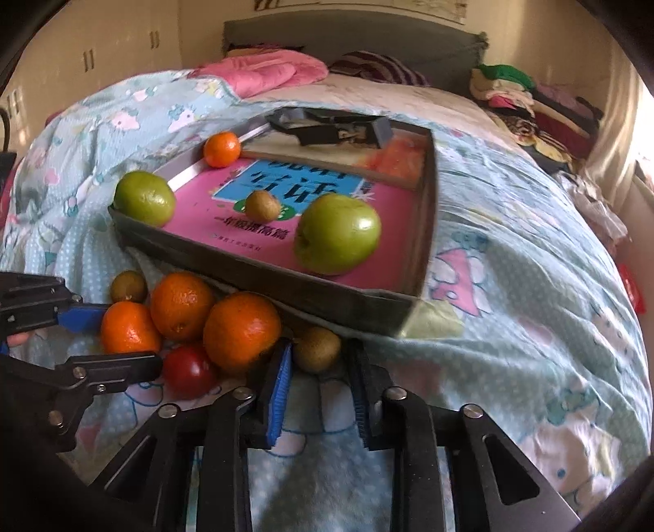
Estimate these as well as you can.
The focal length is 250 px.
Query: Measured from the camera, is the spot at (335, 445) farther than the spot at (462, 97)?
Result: No
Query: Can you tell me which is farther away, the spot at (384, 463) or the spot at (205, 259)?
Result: The spot at (205, 259)
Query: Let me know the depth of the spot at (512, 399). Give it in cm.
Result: Roughly 8.2 centimeters
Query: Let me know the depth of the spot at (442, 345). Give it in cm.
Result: Roughly 9.7 centimeters
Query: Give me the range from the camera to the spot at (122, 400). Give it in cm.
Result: Roughly 9.3 centimeters
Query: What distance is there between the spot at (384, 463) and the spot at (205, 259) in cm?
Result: Roughly 12.5 centimeters
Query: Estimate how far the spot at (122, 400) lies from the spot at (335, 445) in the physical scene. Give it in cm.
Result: Roughly 11.4 centimeters
